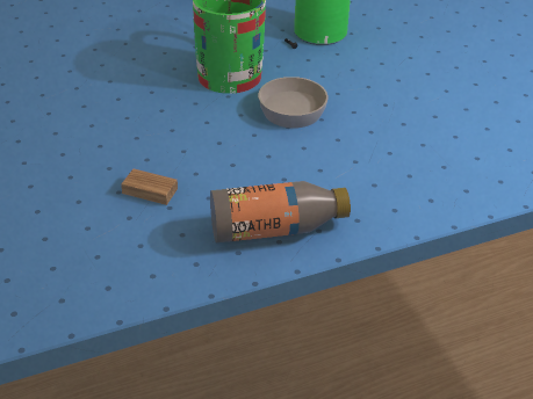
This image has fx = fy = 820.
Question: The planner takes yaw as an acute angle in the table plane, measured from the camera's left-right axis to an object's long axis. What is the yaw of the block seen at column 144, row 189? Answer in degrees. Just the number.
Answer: 19

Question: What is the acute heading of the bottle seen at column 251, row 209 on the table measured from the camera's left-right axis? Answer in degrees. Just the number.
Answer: 11

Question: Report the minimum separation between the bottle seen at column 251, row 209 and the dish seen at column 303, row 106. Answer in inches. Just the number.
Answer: 5.3

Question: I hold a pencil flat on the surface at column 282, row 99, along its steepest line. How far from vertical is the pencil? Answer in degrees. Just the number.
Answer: 89

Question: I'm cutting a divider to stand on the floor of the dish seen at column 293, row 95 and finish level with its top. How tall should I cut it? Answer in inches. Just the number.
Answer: 0.7

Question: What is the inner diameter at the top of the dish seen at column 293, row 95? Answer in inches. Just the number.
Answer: 3.1

